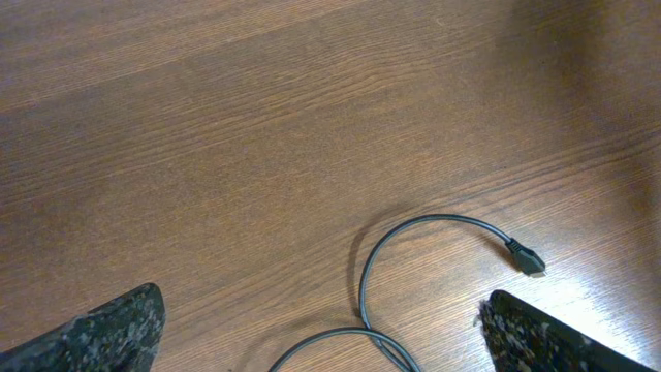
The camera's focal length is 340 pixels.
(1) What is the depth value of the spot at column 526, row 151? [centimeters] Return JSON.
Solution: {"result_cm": 36.2}
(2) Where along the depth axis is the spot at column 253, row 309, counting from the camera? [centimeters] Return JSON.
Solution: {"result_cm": 31.4}
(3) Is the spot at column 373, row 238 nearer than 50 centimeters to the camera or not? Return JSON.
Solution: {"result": true}
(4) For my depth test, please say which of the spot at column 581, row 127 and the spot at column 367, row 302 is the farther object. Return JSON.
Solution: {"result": "spot at column 581, row 127"}
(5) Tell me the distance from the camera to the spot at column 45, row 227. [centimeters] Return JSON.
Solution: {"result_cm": 31.9}
